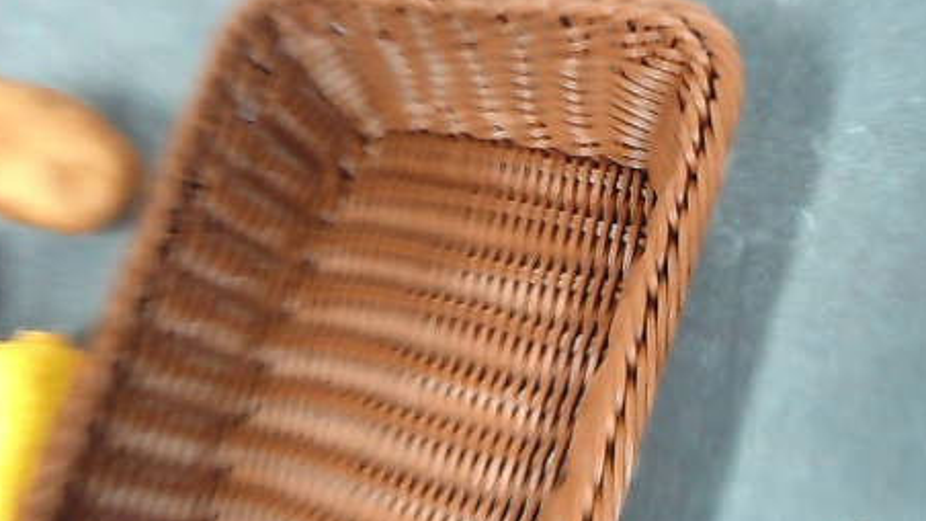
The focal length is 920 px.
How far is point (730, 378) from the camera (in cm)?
30.3
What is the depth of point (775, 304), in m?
0.305
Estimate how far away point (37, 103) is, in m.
0.354
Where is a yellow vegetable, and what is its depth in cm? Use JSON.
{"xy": [11, 392], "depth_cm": 33.7}
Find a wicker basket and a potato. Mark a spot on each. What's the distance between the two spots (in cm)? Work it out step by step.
Wicker basket: at (371, 374), depth ~ 33.1 cm
Potato: at (25, 148), depth ~ 34.8 cm
Gap in the image plane ~ 15.7 cm
Depth gap = 34.8 - 33.1 = 1.7 cm
Total distance = sqrt(gap in the image plane**2 + depth gap**2) = sqrt(15.7**2 + 1.7**2) = 15.8 cm
